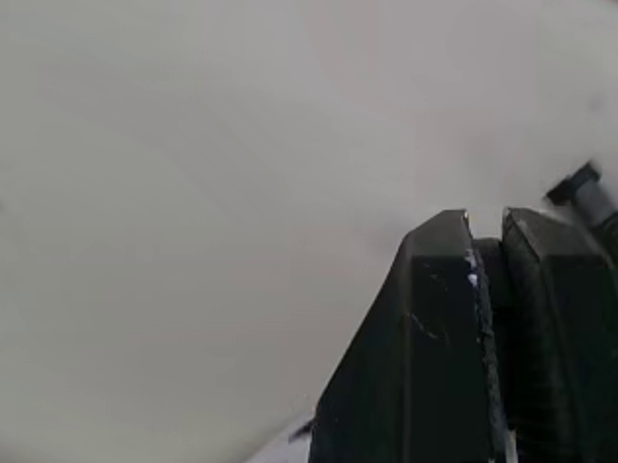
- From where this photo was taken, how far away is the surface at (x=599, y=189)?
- 18 centimeters
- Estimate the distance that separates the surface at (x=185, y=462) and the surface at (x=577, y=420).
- 11 centimeters
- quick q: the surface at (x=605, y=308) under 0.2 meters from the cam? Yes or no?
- yes
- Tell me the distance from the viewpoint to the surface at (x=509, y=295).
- 8 centimeters
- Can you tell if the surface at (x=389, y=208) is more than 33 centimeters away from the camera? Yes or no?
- no
